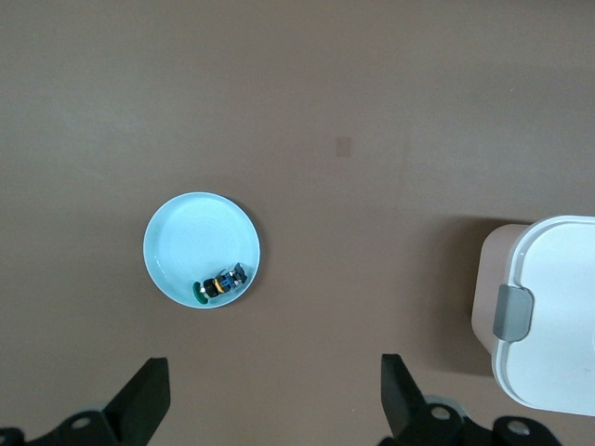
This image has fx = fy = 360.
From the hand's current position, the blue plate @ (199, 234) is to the left.
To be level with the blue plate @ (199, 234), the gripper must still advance 16.3 in.
